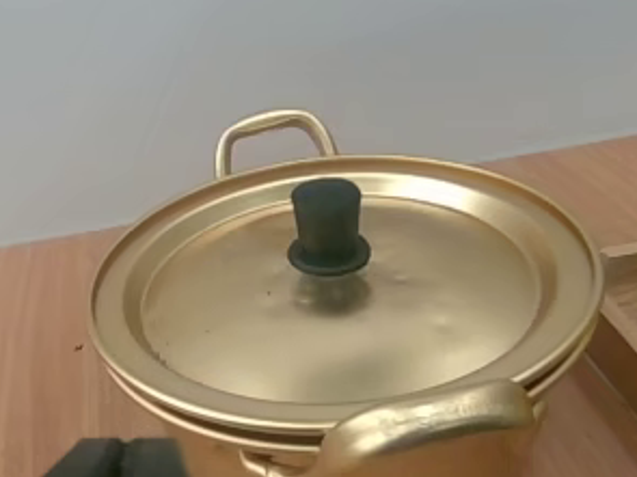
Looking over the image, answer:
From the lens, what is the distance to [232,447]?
23.8cm

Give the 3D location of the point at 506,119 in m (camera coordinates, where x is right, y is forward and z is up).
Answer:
(0.109, 0.513, 0.070)

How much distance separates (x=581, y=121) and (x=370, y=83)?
13.6 centimetres

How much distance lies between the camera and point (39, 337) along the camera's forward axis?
39.4cm

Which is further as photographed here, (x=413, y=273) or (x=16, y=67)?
(x=16, y=67)

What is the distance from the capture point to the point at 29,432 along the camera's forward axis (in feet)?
1.100

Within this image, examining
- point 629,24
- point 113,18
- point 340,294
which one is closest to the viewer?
point 340,294

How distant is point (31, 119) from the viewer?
449mm

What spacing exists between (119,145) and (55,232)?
0.219 ft

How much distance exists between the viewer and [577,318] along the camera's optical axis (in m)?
0.254

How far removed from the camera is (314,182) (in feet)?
0.931

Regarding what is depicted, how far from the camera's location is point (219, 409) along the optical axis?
232 millimetres

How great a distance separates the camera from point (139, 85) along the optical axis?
1.489 ft

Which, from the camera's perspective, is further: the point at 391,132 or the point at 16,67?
the point at 391,132

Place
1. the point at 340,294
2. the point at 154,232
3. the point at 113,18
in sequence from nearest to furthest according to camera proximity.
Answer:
1. the point at 340,294
2. the point at 154,232
3. the point at 113,18

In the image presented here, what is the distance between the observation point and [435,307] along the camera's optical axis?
26.5cm

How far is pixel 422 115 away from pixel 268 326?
268mm

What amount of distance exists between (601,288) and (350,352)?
8.1 centimetres

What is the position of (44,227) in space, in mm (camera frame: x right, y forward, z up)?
(-162, 481, 6)

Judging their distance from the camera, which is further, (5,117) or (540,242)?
(5,117)

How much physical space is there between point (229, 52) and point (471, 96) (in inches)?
5.67

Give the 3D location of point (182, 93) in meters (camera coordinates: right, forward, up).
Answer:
(-0.076, 0.461, 0.080)

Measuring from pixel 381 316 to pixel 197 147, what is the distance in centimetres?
24.6
